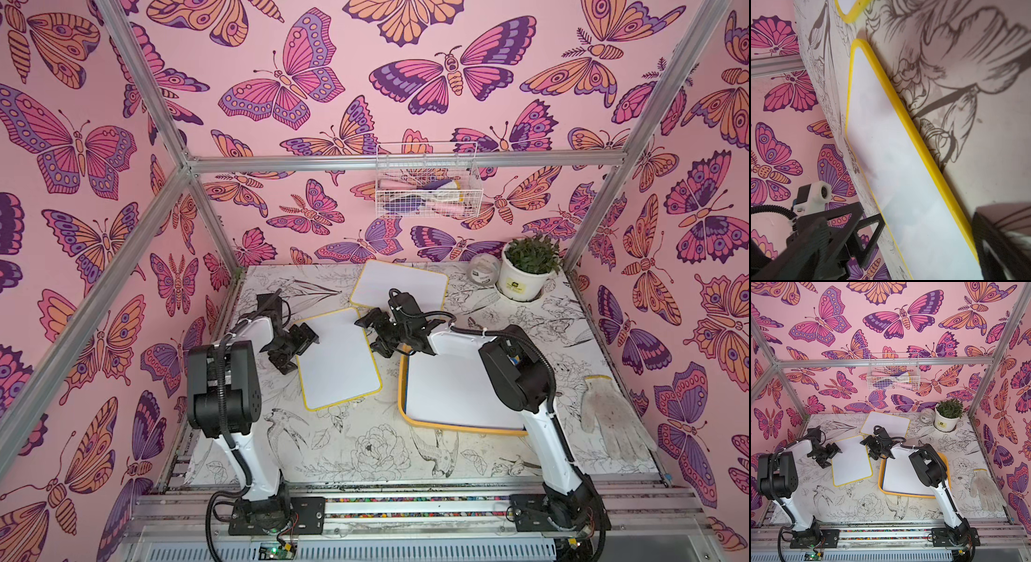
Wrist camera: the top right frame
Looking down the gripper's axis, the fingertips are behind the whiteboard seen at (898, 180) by 2.8 inches.
